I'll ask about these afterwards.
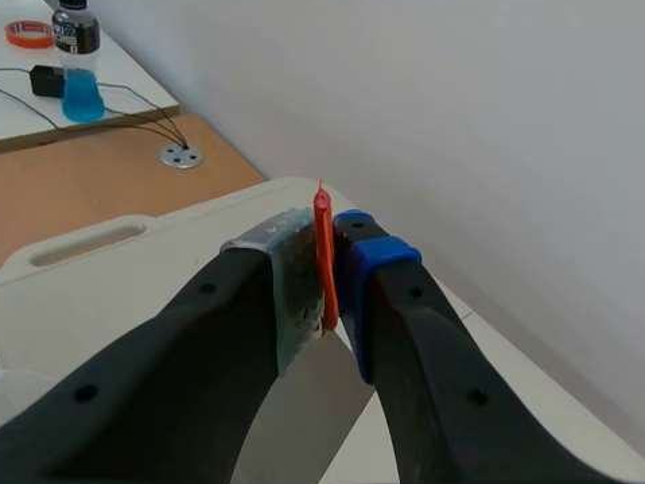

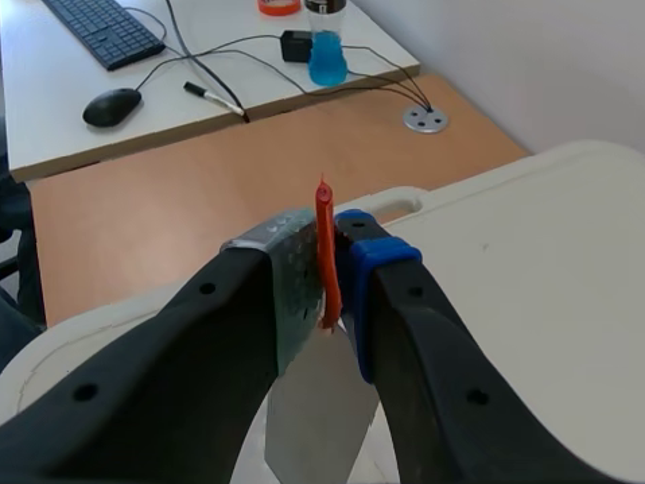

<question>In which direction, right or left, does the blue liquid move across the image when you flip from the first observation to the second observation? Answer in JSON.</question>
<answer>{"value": "right"}</answer>
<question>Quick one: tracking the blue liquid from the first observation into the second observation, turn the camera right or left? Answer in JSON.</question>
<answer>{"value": "right"}</answer>
